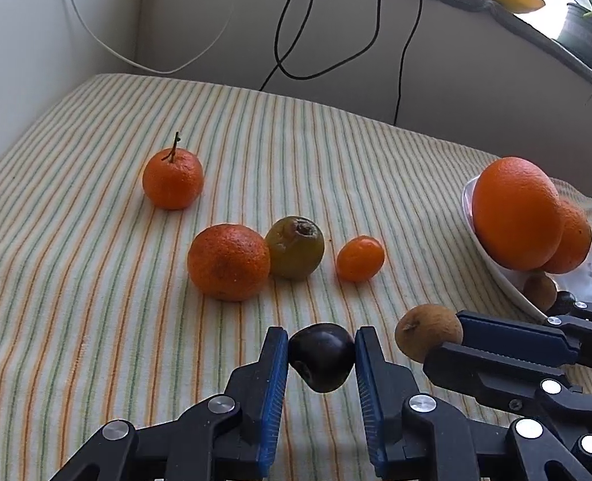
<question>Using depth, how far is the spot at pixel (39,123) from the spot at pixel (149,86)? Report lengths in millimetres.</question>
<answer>117 millimetres.</answer>
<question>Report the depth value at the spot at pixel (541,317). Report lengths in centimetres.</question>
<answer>16.8 centimetres.</answer>
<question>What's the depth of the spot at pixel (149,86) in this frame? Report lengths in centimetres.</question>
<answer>30.4 centimetres.</answer>
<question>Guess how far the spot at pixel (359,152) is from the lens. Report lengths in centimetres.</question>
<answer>30.1 centimetres.</answer>
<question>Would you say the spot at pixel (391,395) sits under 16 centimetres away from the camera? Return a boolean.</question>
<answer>True</answer>
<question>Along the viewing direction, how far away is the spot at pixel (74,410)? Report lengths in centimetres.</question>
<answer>11.1 centimetres.</answer>
